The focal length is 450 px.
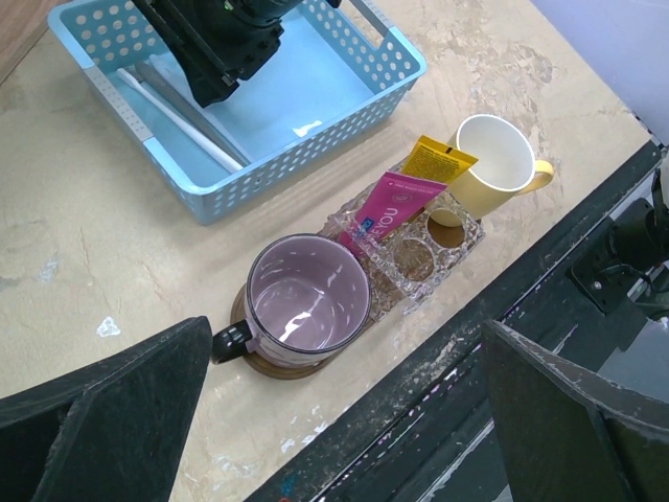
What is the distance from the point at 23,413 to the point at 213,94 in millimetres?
390

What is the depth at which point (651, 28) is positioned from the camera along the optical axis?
2.110 ft

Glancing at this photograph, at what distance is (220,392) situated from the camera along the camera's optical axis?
1.272ft

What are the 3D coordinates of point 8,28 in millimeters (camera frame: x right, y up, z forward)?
(-311, 213, 453)

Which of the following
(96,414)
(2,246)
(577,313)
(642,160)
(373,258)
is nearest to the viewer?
(96,414)

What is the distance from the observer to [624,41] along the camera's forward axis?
679 millimetres

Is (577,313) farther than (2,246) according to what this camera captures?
Yes

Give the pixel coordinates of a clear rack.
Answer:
[419, 255]

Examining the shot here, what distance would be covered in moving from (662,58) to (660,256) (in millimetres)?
372

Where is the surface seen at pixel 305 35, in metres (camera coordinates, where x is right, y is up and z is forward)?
(-0.035, 0.267, 0.561)

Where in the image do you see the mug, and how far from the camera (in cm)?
(307, 299), 39.8 cm

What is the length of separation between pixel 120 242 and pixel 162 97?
160 millimetres

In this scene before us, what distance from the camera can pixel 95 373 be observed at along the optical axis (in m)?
0.10

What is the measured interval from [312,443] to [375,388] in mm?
76

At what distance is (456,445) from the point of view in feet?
1.36

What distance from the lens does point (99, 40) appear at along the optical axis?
0.43 meters

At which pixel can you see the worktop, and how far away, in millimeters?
[42,240], 400 millimeters

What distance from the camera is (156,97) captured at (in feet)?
1.54

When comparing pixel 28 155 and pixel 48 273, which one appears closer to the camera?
pixel 48 273

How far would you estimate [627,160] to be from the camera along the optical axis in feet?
2.09
